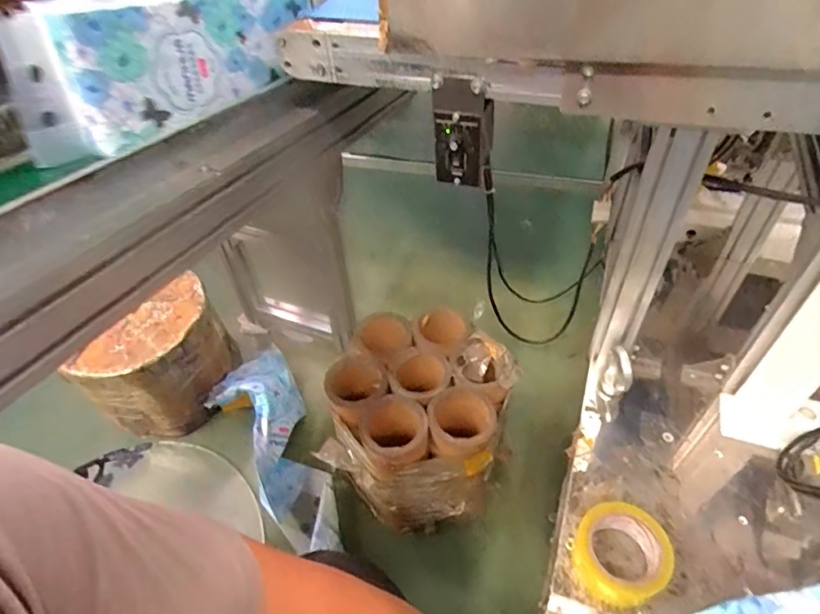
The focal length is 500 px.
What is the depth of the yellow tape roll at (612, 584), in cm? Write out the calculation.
Edges: (622, 501), (622, 610)
Physical span ~ 13.5 cm
Span in pixels = 610 - 501 = 109 px
Distance = focal length * physical span / span in pixels = 500 * 13.5 / 109 = 61.9 cm
